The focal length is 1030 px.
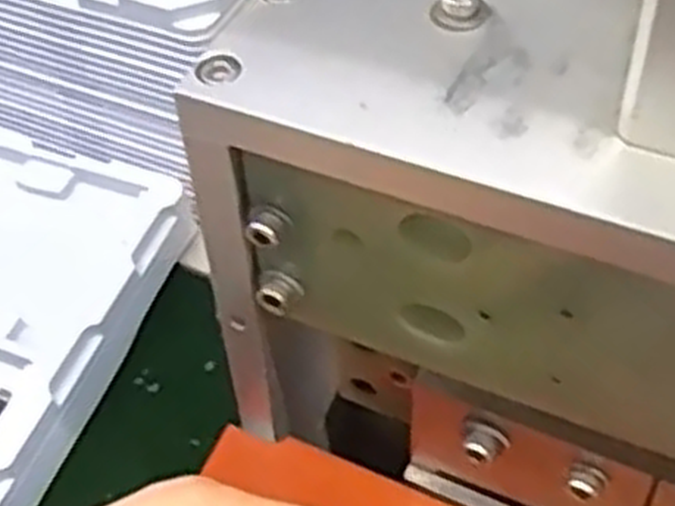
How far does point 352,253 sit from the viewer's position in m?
0.237

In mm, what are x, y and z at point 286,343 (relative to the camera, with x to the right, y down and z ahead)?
(-15, 25, 300)

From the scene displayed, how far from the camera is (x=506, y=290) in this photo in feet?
0.727

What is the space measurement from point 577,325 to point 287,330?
101 mm

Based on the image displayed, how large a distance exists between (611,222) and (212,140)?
83 millimetres

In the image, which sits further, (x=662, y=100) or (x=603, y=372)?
(x=603, y=372)

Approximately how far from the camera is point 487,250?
0.703 ft

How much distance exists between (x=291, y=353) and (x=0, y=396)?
174 millimetres

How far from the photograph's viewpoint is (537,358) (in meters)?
0.235

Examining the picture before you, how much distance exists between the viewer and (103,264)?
0.450 metres

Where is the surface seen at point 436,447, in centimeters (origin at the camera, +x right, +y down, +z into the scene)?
(2.7, 5.4, 30.4)

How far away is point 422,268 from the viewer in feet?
0.748

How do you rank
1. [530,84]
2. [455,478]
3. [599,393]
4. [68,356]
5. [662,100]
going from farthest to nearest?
[68,356] → [455,478] → [599,393] → [530,84] → [662,100]

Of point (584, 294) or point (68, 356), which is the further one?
point (68, 356)

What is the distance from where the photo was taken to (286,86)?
0.697 ft

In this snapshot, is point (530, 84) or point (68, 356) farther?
point (68, 356)

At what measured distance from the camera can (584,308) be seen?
0.702 feet

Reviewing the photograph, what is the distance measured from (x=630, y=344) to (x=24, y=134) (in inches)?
14.45

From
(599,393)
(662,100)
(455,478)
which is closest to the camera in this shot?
(662,100)

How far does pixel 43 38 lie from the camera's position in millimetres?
465

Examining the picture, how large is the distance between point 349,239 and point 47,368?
23.2 centimetres

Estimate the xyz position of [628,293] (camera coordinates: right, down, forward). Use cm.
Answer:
(5.5, 0.7, 20.5)

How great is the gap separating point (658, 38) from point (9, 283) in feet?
1.132
